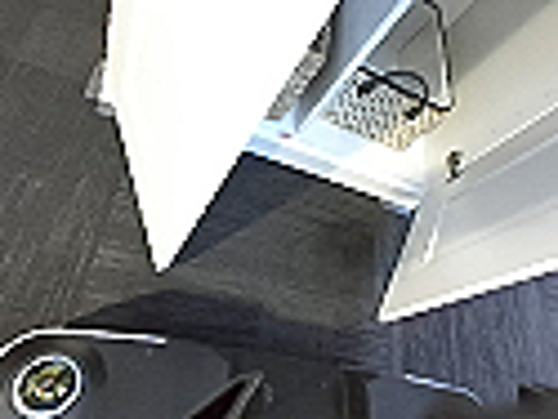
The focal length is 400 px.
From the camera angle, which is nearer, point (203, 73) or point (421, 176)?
point (203, 73)

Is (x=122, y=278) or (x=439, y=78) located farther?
(x=439, y=78)

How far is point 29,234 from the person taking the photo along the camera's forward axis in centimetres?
68.1

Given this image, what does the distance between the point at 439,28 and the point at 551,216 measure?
0.712 metres

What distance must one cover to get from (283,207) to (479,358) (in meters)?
0.652

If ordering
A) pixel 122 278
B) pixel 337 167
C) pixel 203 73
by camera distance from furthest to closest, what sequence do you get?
pixel 337 167 > pixel 122 278 > pixel 203 73

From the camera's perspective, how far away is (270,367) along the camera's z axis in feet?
1.754

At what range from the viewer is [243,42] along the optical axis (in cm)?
34.9

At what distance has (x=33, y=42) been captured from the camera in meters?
0.826

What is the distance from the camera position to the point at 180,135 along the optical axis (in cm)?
50.8

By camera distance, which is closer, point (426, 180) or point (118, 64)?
point (118, 64)

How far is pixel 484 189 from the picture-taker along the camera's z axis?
0.802 meters

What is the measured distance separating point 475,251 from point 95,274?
0.661m

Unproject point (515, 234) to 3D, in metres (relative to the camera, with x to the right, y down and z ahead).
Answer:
(0.386, 0.040, 0.622)

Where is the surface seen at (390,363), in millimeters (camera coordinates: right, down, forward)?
(252, 349, 877)

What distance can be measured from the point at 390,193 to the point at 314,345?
18.20 inches

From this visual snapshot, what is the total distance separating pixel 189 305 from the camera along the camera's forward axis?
2.444 ft

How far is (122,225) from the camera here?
75.3cm

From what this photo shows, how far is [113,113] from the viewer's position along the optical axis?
834 millimetres

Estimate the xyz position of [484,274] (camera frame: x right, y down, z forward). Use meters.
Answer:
(0.334, 0.105, 0.623)

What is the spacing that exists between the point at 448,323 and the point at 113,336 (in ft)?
2.799

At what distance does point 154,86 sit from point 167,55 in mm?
76

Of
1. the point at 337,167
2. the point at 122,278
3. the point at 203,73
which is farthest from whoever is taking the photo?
the point at 337,167
